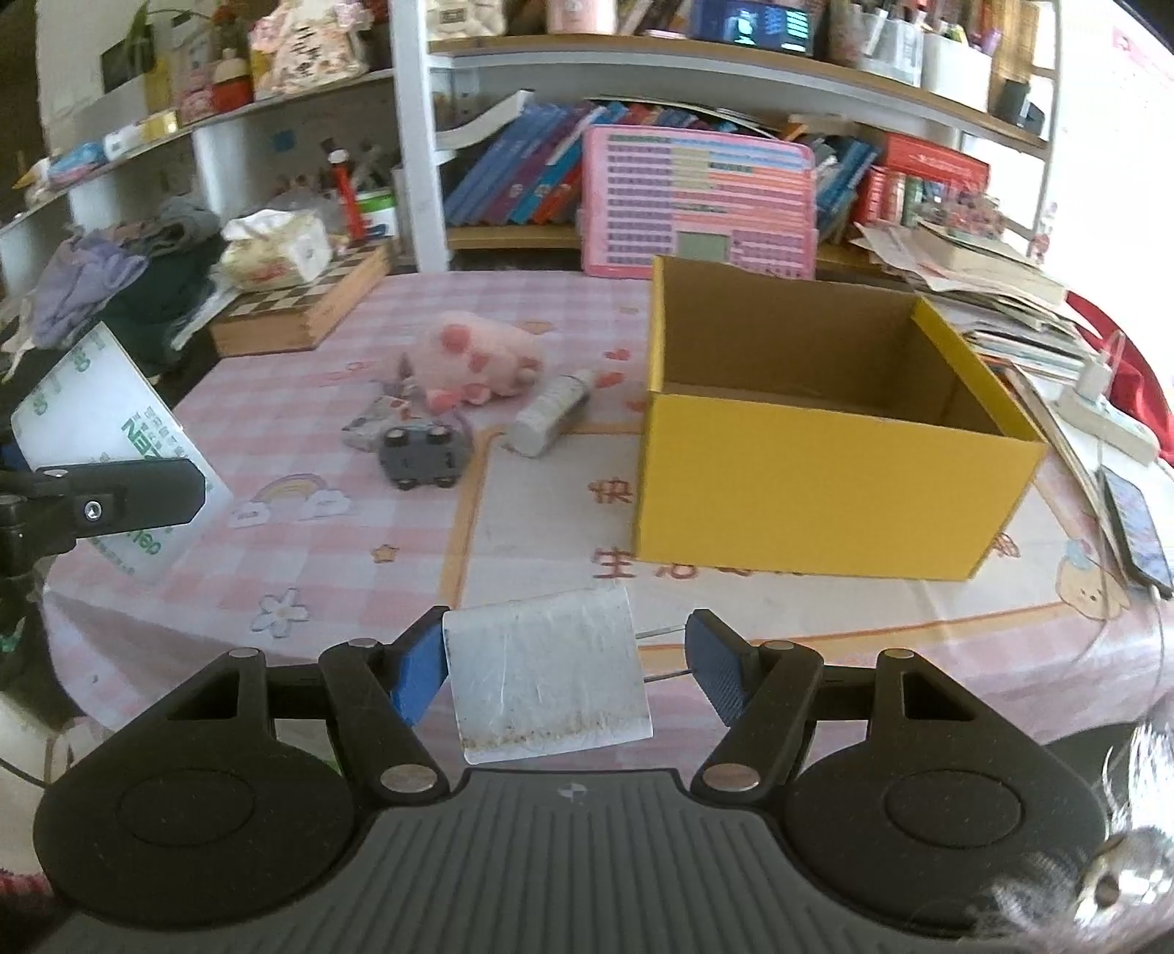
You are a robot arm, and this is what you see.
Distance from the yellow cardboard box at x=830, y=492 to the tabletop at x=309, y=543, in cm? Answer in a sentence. The straight-line distance between the tabletop at x=309, y=543 and the yellow cardboard box at x=830, y=492 is 32 centimeters.
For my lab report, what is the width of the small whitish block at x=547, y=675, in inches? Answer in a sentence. The small whitish block at x=547, y=675 measures 2 inches across.
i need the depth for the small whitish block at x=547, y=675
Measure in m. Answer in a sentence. The small whitish block at x=547, y=675 has a depth from the camera of 0.12 meters.
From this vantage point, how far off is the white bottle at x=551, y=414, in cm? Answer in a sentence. The white bottle at x=551, y=414 has a depth from the camera of 40 centimeters.
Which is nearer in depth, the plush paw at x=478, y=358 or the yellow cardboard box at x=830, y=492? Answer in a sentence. Between the plush paw at x=478, y=358 and the yellow cardboard box at x=830, y=492, the one that comes first in depth is the yellow cardboard box.
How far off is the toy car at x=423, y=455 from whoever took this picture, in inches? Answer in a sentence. The estimated depth of the toy car at x=423, y=455 from the camera is 14 inches.
